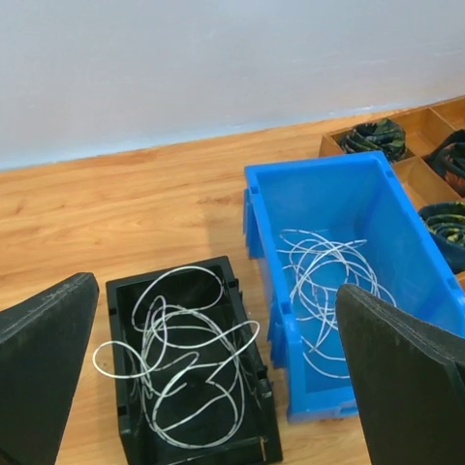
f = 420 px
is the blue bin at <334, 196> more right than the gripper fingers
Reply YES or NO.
YES
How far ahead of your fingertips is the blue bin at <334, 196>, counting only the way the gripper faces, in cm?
26.5cm
